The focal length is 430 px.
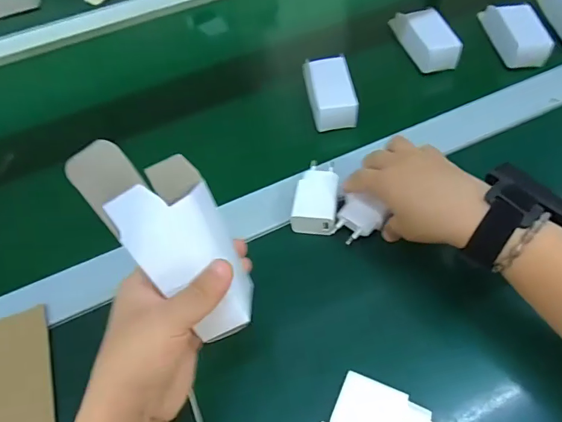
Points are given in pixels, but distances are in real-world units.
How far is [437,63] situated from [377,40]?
32.5 cm

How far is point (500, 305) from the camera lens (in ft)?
1.105

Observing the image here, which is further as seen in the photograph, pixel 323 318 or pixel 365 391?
pixel 323 318

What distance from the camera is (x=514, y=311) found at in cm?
32.8

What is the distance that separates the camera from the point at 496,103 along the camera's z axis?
0.507 meters

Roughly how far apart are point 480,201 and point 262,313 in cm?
21.1

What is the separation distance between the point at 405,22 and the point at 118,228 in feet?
1.573

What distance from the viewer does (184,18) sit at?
0.820 metres

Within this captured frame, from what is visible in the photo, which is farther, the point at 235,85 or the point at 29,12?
the point at 235,85

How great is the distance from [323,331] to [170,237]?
0.645 feet

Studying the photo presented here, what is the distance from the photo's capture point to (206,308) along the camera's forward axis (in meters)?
0.248

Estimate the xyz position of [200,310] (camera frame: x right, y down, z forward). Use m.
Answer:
(-0.045, 0.057, 0.247)

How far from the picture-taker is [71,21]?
2.249 ft

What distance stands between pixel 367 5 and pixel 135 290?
732 millimetres

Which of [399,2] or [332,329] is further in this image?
[399,2]

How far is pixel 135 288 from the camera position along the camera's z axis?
0.860 feet

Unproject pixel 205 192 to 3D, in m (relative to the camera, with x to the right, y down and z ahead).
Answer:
(-0.048, -0.012, 0.279)

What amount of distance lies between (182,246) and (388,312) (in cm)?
21.3

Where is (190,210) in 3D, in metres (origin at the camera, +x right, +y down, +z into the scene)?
(-0.053, 0.000, 0.259)

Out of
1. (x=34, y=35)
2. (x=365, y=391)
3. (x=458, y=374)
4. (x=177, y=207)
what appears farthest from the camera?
(x=34, y=35)

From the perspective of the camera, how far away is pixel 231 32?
845 mm

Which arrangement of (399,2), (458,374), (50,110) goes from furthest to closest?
(50,110), (399,2), (458,374)

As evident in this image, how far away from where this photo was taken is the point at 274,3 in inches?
32.49
